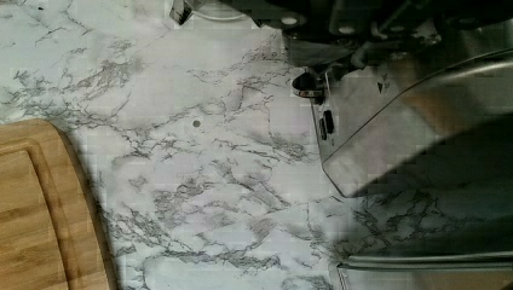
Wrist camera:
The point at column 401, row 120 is 14.3 cm above the countertop.
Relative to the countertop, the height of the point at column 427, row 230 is 0.0 cm.
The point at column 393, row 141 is 12.8 cm above the countertop.
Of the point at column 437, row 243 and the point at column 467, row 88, the point at column 437, row 243 is lower.
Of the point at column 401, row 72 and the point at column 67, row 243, the point at column 401, row 72 is higher.
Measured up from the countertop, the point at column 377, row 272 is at 10.5 cm.
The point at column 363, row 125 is 11.4 cm above the countertop.
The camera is 29.4 cm above the countertop.
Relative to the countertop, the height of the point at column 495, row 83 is 17.7 cm.
